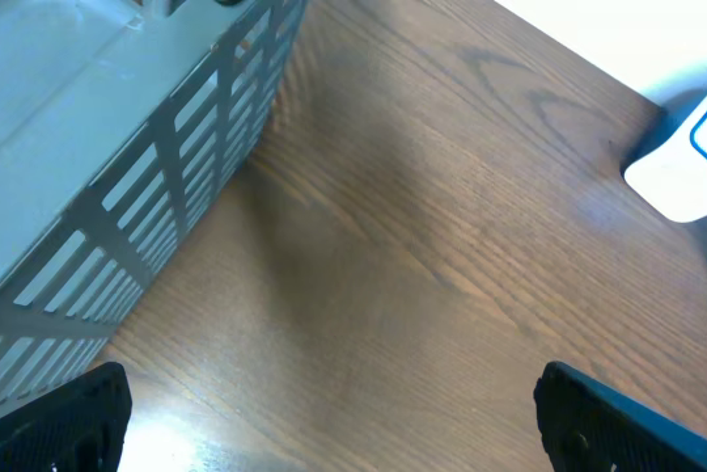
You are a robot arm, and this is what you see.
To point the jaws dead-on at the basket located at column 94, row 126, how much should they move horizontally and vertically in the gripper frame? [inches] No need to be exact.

left by 2 and up by 2

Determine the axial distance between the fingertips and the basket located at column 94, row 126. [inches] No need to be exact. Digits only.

2

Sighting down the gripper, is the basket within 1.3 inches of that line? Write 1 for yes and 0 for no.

0

